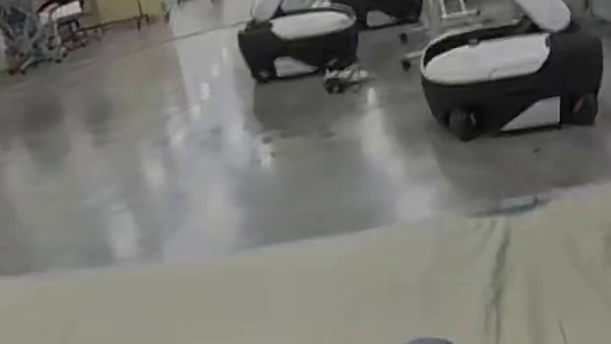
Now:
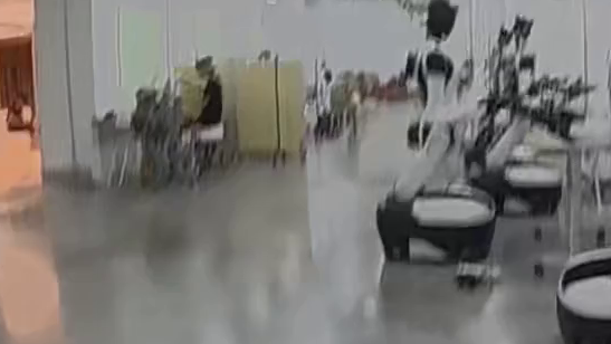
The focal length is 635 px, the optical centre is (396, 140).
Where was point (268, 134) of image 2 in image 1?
[128, 0]
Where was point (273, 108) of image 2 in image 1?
out of view
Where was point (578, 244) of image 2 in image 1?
[438, 29]
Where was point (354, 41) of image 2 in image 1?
out of view
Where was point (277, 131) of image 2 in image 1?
out of view
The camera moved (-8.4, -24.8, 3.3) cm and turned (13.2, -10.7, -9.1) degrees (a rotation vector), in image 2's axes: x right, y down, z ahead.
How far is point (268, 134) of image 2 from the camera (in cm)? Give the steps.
Same point in image 1: (128, 0)
Lens distortion: too large to triangulate
Estimated depth ≈ 801.2 cm
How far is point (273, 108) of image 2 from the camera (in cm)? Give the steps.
Same point in image 1: out of view, so can't triangulate
Estimated depth ≈ 798.1 cm
